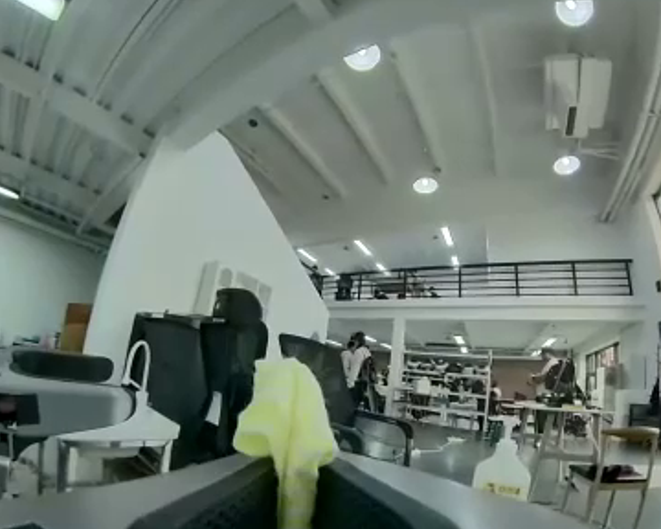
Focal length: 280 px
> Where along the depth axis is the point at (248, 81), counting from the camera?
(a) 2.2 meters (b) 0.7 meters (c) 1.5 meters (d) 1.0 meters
(c)
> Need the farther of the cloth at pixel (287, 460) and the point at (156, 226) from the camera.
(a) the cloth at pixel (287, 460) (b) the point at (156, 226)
(b)
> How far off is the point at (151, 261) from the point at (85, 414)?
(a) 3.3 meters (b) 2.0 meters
(b)
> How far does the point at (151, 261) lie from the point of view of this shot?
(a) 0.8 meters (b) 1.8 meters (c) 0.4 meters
(b)
